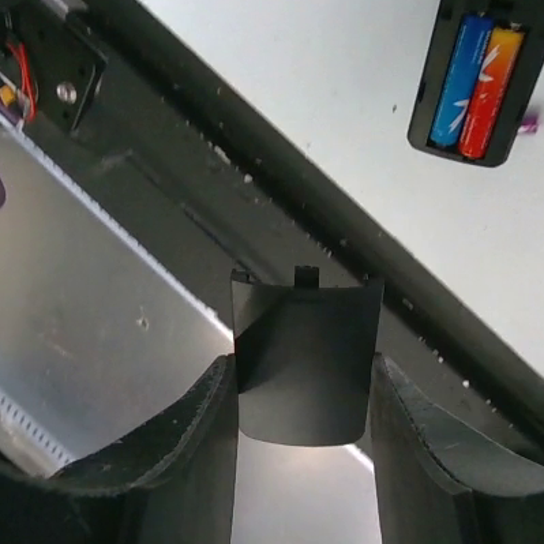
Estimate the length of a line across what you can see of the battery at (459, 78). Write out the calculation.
Actual size ≈ 4.3 cm
Endpoints: (439, 146), (479, 17)
Size in pixels = √((479 - 439)² + (146 - 17)²) = 135 px
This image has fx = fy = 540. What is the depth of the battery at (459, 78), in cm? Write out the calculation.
Depth = focal length · actual size / size in pixels = 540 · 4.3 / 135 = 17.2 cm
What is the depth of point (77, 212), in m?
0.461
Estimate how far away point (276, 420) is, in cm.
14.8
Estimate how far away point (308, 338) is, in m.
0.137
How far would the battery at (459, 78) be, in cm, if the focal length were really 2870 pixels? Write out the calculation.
Depth = focal length · actual size / size in pixels = 2870 · 4.3 / 135 = 91.4 cm
